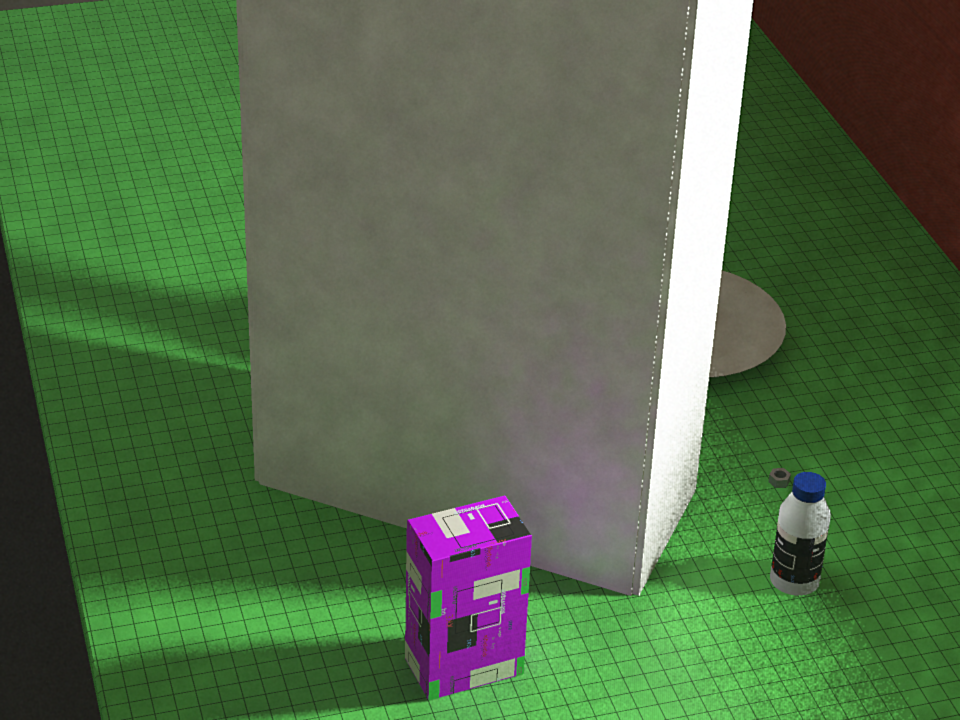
How far away does pixel (322, 502) sit from the point where this was shot? Round it. Answer in a sentence.
Answer: The distance from the camera to pixel (322, 502) is 2.2 m.
Quick check: how far is the bottle located at (801, 536) from the nut located at (779, 477)? Round it. Answer in a sentence.
Answer: The straight-line distance between the bottle located at (801, 536) and the nut located at (779, 477) is 0.2 m.
What's the camera depth reading for the nut located at (779, 477)? Round it. Answer in a sentence.
Answer: Along the camera's viewing axis, the nut located at (779, 477) is 2.2 m out.
Looking at this photo, what's the depth of pixel (230, 309)? Round it. Answer in a sentence.
Answer: The estimated depth of pixel (230, 309) from the camera is 2.4 m.
distance from camera to the box located at (466, 596)? Round it. Answer in a sentence.
Answer: The box located at (466, 596) appears at a camera distance of 1.9 m.
Check whether the distance from the camera to pixel (711, 435) is below 4 m.
Answer: yes
Estimate the distance that separates pixel (233, 527) and pixel (633, 418). Round it. Answer in a sentence.
Answer: The estimated distance from pixel (633, 418) to pixel (233, 527) is 0.4 m.
